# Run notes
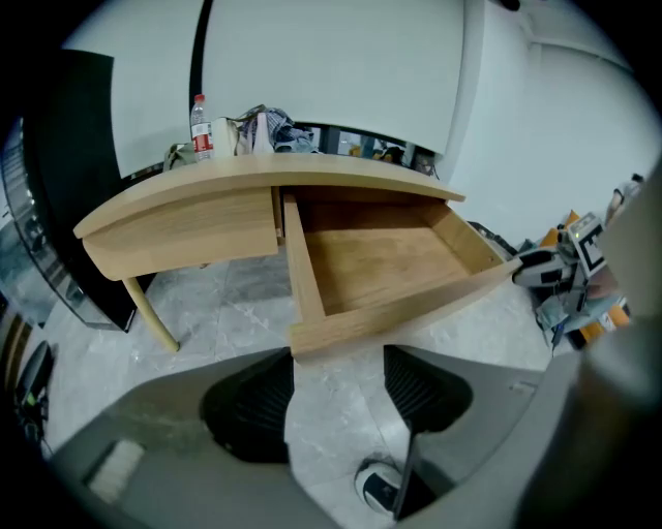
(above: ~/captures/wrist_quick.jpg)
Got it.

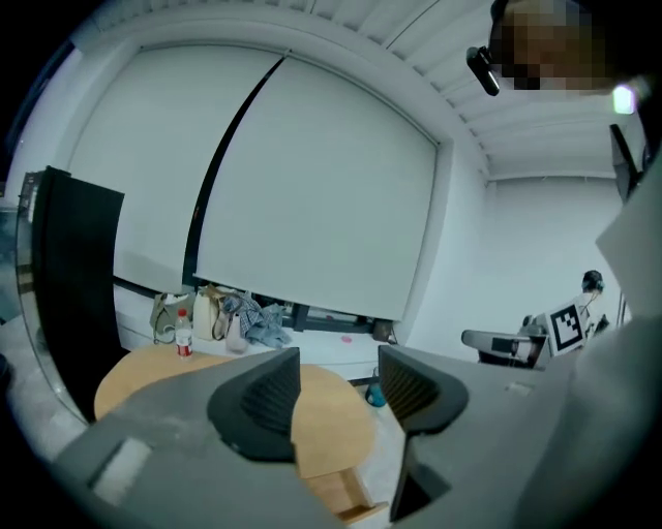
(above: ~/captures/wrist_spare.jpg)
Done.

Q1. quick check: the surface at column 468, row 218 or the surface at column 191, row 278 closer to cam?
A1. the surface at column 191, row 278

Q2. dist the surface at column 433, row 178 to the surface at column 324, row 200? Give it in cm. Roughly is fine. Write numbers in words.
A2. one hundred seventeen centimetres

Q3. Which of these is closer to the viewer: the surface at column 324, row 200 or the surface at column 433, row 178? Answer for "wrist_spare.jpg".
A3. the surface at column 324, row 200

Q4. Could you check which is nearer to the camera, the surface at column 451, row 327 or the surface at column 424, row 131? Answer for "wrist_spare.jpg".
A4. the surface at column 424, row 131

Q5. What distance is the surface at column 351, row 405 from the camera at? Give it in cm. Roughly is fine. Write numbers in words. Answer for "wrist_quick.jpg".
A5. thirty-three centimetres

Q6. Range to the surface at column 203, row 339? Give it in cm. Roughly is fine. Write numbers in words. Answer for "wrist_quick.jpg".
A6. thirty-nine centimetres

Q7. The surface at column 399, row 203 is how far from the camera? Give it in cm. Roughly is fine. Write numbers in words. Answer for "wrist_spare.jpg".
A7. one hundred nineteen centimetres

